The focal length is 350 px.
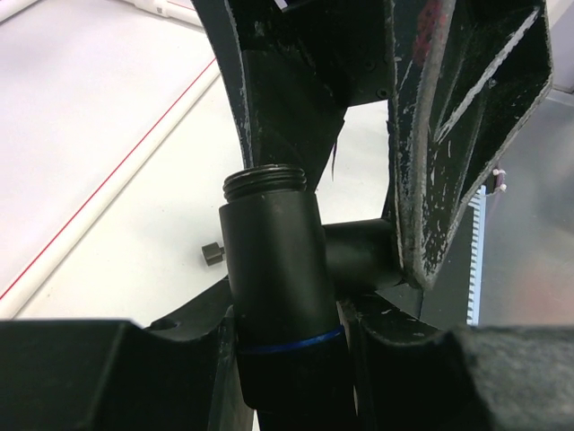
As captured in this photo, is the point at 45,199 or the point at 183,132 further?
the point at 183,132

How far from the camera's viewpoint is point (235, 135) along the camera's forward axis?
0.517 metres

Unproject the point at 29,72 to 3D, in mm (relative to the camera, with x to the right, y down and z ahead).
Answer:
(-410, -225, 542)

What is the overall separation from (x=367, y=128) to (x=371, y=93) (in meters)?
0.428

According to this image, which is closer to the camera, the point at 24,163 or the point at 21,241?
the point at 21,241

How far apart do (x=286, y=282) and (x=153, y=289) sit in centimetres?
34.9

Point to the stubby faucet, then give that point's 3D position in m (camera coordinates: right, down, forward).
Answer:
[211,254], at (-0.089, 0.043, 0.390)

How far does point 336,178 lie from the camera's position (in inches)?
19.50

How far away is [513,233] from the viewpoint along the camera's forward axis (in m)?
0.474

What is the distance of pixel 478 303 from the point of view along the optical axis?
41.1cm

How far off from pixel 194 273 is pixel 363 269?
338 millimetres

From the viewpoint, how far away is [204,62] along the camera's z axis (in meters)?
0.602

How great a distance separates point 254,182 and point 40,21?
768mm

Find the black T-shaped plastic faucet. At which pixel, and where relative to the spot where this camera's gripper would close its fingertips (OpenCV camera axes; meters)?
(273, 270), offset (-0.005, -0.008, -0.078)

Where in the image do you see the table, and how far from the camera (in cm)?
(108, 135), 49.1 cm

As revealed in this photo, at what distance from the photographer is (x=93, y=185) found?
1.455ft

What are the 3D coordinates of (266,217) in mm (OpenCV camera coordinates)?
(-5, 0, 73)

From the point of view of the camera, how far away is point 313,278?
0.072 metres

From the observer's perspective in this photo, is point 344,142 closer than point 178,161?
No

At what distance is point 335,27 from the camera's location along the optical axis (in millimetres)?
127
